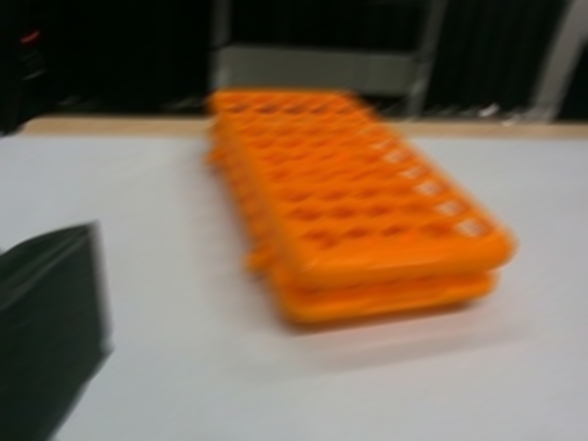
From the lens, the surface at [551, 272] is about 329mm away.
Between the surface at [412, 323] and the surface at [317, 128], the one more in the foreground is the surface at [412, 323].
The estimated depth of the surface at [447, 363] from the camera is 250mm.
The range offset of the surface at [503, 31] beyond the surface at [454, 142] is 1852mm.
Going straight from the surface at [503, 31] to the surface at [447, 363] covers 2496mm.
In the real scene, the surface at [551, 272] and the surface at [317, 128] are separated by 189mm, point to point.
